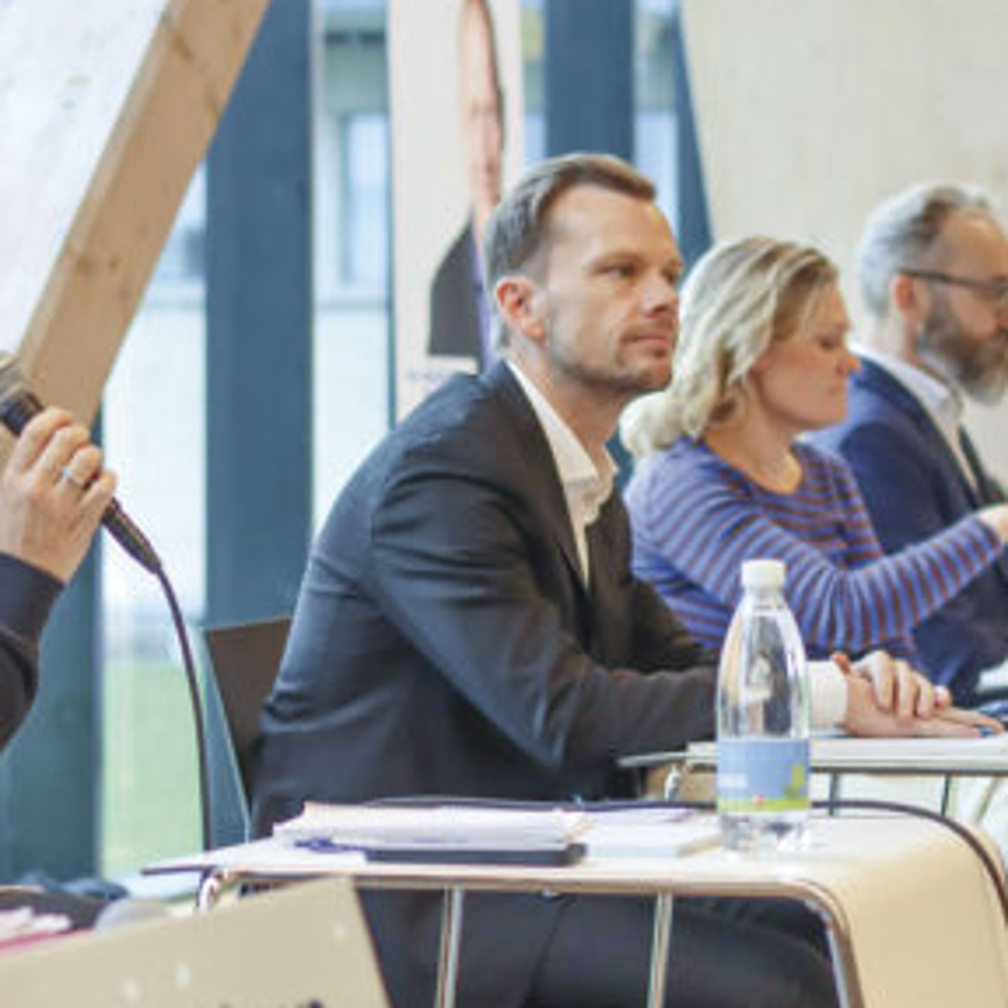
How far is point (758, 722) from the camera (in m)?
4.31
